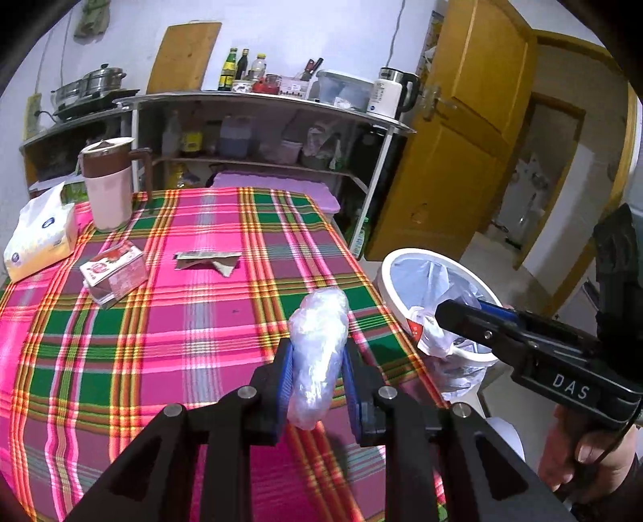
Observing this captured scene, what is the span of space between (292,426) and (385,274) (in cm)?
23.8

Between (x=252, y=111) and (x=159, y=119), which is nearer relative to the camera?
(x=159, y=119)

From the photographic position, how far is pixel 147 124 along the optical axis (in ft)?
2.30

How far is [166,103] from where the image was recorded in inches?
30.13

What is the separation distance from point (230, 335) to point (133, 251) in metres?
0.15

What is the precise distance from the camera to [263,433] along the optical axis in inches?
2.53

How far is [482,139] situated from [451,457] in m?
1.50

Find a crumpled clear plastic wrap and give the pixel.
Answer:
(320,345)

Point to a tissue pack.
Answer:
(40, 237)

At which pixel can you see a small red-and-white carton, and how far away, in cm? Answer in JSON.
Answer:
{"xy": [115, 273], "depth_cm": 18.8}

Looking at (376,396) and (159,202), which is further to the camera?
(159,202)

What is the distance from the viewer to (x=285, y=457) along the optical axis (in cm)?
14.4

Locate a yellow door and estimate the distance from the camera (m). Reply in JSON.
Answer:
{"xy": [454, 141], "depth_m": 0.944}

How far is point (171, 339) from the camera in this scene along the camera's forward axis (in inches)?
7.64

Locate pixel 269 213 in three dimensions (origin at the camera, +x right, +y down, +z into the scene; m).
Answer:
(-0.085, -0.116, 0.413)

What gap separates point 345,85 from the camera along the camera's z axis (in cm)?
86.1

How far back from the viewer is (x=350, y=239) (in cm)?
124.3

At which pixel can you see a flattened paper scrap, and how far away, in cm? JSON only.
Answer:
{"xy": [209, 261], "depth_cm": 26.8}

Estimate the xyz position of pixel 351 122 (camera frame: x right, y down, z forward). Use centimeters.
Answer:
(18.1, -87.0, 114.5)

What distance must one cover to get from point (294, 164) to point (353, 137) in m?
0.39

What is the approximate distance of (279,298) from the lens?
269mm

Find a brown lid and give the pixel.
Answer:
(107, 161)
